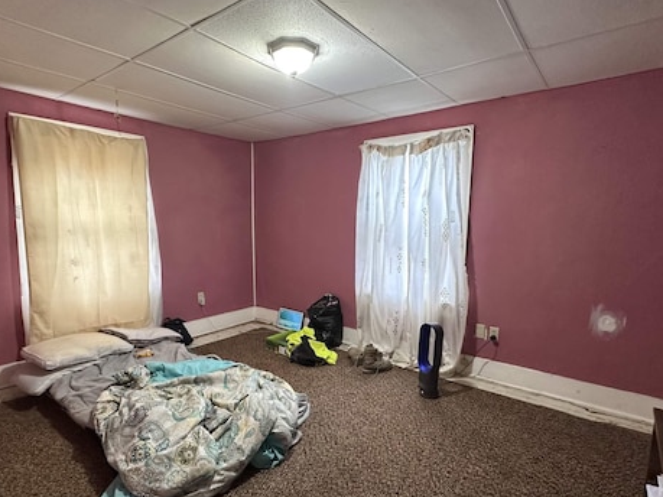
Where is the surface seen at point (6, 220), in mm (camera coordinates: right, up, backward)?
(-2379, 200, -2635)

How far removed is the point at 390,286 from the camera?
11.3 feet

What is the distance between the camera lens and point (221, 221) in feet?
13.7

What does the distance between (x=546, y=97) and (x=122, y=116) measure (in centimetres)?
339

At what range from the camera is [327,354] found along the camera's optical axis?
3.33m

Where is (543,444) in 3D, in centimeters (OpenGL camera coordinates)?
(122, -113, -213)

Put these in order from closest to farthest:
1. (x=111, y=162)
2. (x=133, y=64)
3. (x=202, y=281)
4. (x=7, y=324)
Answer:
1. (x=133, y=64)
2. (x=7, y=324)
3. (x=111, y=162)
4. (x=202, y=281)

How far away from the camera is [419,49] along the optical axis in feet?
6.81

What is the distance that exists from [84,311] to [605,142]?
3.99 metres

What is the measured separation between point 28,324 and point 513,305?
3.68 meters

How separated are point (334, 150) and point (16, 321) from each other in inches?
121

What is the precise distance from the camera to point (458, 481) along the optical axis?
5.87 feet

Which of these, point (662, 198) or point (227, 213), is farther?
point (227, 213)

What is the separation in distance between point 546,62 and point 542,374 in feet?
6.86

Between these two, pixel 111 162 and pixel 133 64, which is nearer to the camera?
pixel 133 64

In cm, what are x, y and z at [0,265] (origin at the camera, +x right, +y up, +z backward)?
(-242, -13, -261)

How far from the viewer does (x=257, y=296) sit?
4.60 metres

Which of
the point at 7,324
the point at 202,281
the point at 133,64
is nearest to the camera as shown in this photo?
the point at 133,64

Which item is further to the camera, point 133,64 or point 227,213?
point 227,213

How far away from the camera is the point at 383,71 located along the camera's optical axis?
2367 mm

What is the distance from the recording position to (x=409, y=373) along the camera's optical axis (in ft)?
10.3

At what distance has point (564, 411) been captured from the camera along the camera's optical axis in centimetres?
253

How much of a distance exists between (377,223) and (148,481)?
8.57 ft
